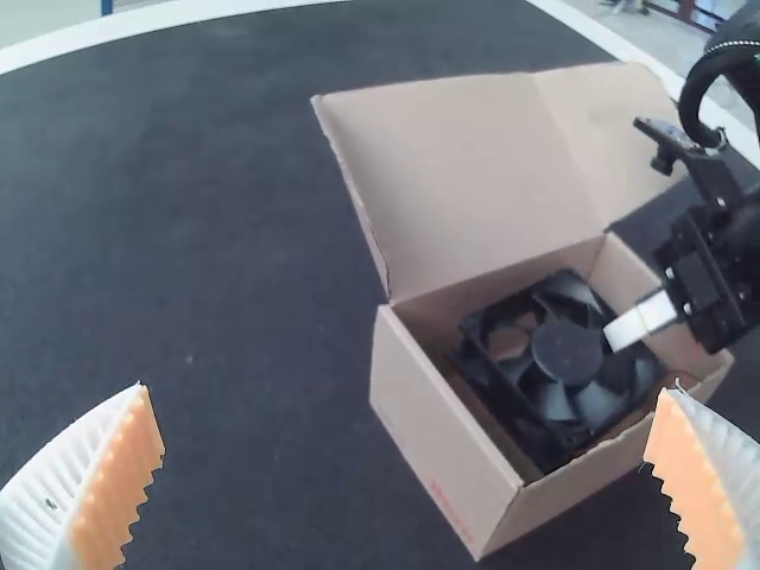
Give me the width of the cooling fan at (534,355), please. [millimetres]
95 millimetres
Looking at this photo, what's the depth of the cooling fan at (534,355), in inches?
14.1 inches
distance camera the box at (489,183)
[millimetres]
392 millimetres
